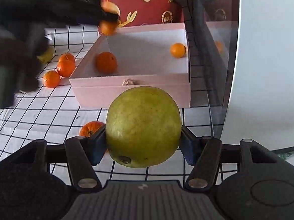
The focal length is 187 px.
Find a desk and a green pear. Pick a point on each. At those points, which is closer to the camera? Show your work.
Desk: at (40, 116), depth ≈ 33.4 cm
Green pear: at (143, 126), depth ≈ 10.2 cm
Depths: 10.2 < 33.4
Closer to the camera: green pear
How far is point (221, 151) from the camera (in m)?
0.08
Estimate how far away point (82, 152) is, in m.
0.08
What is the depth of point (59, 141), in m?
0.28
